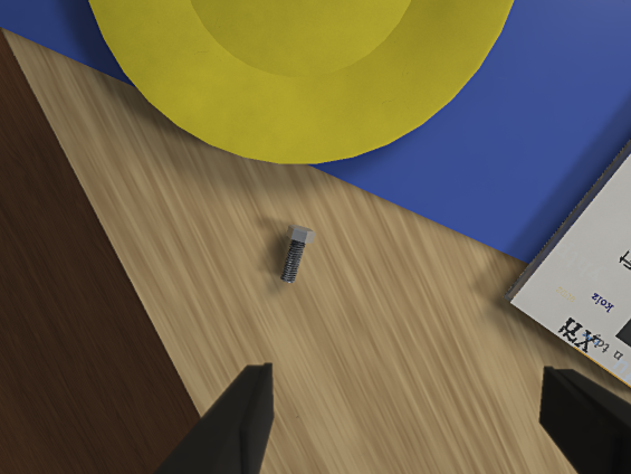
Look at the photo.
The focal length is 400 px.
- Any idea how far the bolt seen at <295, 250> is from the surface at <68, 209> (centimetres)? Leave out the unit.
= 94.2
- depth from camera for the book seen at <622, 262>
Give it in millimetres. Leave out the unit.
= 237
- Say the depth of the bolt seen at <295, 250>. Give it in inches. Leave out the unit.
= 10.0
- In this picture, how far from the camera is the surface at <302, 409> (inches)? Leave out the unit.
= 11.2
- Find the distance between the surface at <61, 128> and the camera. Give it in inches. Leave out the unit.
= 10.5
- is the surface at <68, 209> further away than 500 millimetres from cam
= Yes
